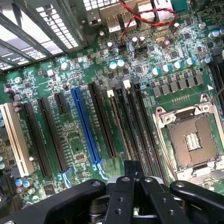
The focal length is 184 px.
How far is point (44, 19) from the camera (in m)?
0.138
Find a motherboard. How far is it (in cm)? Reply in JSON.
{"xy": [86, 140], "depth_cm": 21.0}
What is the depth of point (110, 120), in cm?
22.0
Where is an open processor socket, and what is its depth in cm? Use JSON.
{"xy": [193, 140], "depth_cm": 21.9}
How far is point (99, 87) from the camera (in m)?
0.219
